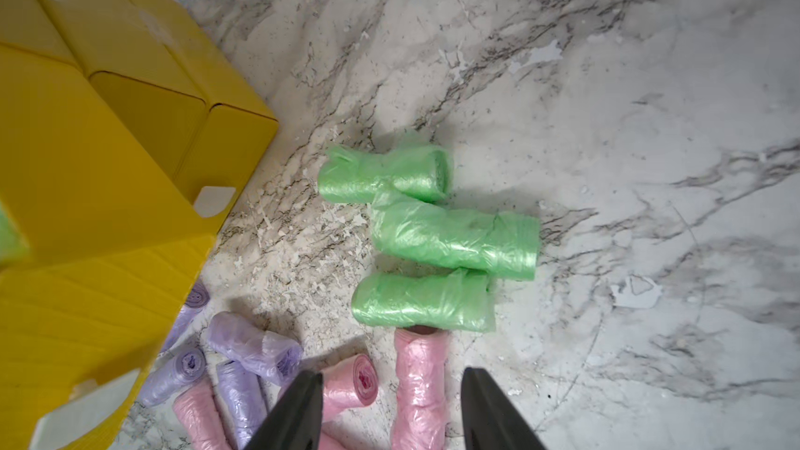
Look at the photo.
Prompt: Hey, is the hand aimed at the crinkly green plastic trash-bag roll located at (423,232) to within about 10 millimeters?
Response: No.

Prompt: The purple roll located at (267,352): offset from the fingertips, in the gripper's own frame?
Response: It's 108 millimeters left, 149 millimeters down and 140 millimeters forward.

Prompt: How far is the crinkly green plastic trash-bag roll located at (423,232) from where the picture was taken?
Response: 217 millimeters, roughly.

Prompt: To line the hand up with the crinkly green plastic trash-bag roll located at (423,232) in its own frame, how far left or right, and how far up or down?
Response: Move 26 millimeters right and 21 millimeters down.

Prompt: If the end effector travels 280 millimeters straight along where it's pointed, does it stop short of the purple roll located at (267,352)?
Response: No.

